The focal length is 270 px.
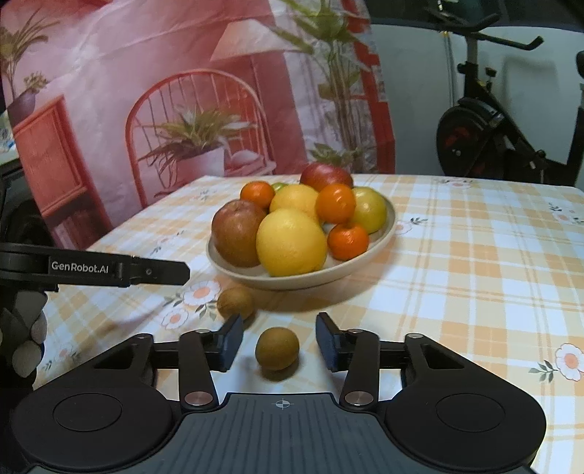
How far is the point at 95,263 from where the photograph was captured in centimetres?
12.8

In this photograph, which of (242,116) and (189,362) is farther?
(242,116)

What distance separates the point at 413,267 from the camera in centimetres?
21.0

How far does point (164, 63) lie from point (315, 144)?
539mm

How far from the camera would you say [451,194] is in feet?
0.993

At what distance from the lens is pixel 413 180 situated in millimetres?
372

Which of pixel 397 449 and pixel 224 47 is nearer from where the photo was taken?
pixel 397 449

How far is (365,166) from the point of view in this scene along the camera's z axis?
0.932m

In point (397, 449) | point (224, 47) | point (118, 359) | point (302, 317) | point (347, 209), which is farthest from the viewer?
point (224, 47)

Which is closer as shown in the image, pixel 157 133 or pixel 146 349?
pixel 146 349

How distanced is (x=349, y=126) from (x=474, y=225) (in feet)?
2.432

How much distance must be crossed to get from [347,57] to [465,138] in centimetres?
68.4

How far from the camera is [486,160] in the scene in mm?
893

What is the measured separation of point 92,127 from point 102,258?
2.246 ft

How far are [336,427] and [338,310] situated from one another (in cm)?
15.2

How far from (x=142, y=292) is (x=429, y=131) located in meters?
1.558

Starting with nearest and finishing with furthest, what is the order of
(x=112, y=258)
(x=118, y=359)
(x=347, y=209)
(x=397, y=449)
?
(x=397, y=449), (x=118, y=359), (x=112, y=258), (x=347, y=209)

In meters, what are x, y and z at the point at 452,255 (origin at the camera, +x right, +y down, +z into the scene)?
(0.155, 0.000, 0.208)

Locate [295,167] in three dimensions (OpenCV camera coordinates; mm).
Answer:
(52, -283, 855)

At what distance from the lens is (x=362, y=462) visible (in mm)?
36

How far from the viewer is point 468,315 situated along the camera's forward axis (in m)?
0.151

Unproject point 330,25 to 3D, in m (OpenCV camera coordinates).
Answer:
(0.170, -0.767, 0.655)

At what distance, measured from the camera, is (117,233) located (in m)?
0.491
